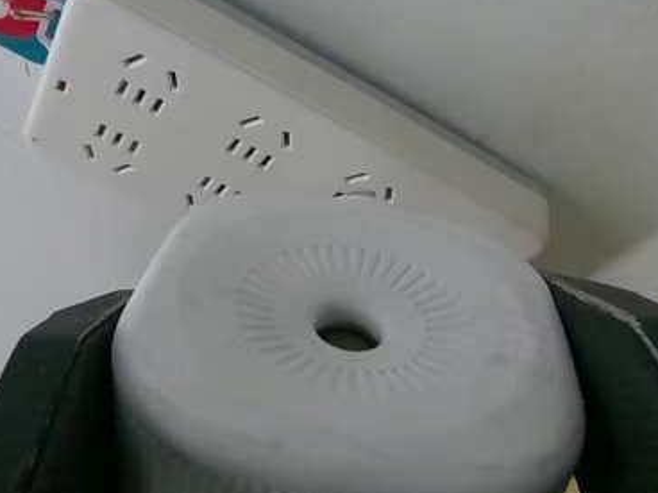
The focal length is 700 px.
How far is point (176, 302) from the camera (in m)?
0.086
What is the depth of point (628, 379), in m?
0.073
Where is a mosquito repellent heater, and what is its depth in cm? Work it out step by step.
Position in the image: (349, 402)
Opposite edges: (120, 429), (582, 429)
Size in pixels = 582 - 120 = 462 px
Physical size ~ 5.0 cm
Distance from the camera = focal length * physical size / size in pixels = 700 * 5.0 / 462 = 7.6 cm
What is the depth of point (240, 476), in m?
0.068
